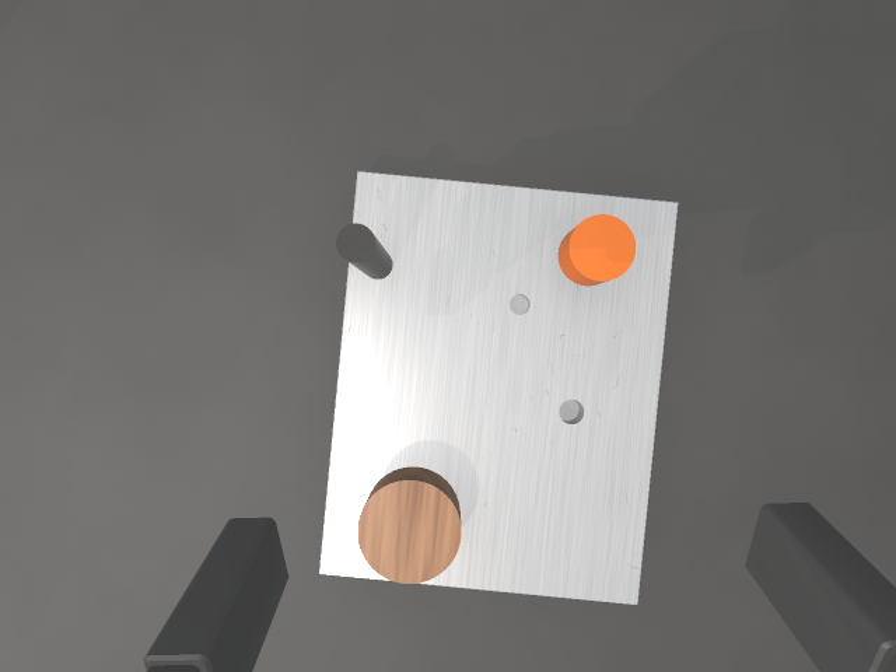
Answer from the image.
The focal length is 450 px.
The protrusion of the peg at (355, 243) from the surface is 4.4 centimetres.
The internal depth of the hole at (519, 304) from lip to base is 0.3 centimetres.
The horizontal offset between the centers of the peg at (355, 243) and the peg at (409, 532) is 10.1 centimetres.
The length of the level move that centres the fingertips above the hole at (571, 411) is 3.8 centimetres.
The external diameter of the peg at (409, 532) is 3.8 centimetres.
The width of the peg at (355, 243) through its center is 1.2 centimetres.
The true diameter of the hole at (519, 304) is 0.8 centimetres.
